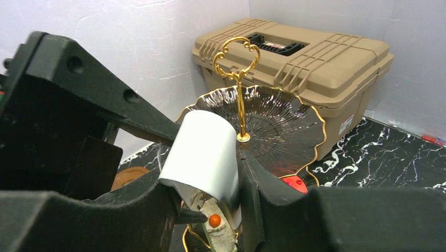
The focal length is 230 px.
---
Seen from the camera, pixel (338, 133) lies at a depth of 51.0 centimeters.
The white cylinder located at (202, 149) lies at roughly 10.0 centimeters from the camera.
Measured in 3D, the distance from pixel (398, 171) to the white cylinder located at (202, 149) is 53.8 centimeters.
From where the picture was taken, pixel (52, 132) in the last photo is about 11.1 centimeters away.
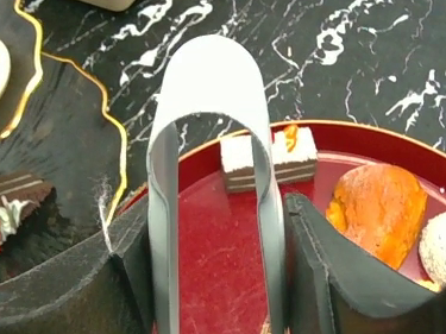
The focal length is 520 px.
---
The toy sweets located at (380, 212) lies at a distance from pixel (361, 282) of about 25.9 centimeters.
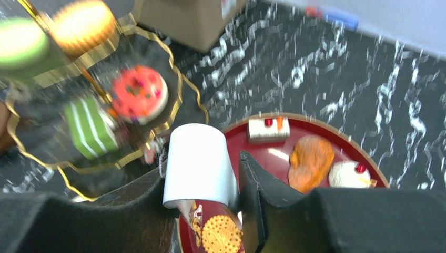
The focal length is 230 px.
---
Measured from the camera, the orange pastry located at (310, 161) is 34.3 centimeters away.
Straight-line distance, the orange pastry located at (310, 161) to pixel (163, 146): 23.4 centimeters.
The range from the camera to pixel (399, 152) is 36.6 centimeters.
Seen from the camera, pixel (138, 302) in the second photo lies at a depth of 10.9 centimeters.
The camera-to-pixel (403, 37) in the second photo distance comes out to 44.1 centimeters.
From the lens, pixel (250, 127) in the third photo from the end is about 28.6 centimeters away.
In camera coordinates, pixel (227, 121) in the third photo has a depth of 40.8 centimeters.
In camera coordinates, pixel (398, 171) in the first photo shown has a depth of 47.5 centimeters.
